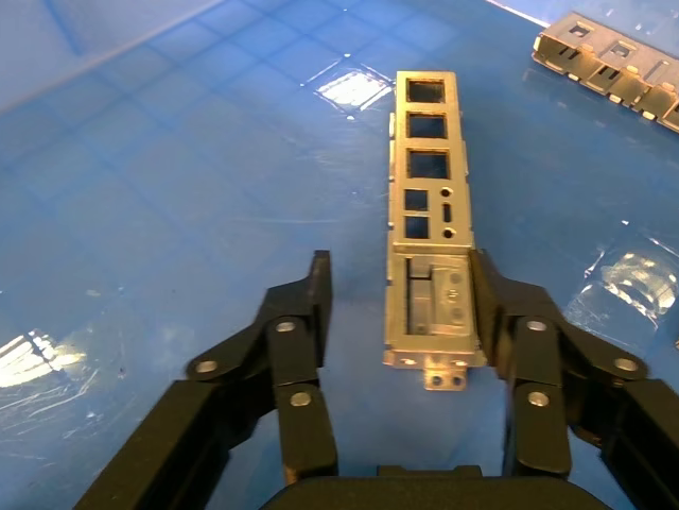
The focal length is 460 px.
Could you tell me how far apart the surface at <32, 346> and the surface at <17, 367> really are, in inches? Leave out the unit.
0.3
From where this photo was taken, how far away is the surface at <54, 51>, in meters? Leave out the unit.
0.246
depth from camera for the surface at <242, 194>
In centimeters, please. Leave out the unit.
21.0
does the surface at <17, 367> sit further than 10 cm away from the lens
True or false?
True
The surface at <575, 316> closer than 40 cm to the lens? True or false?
True
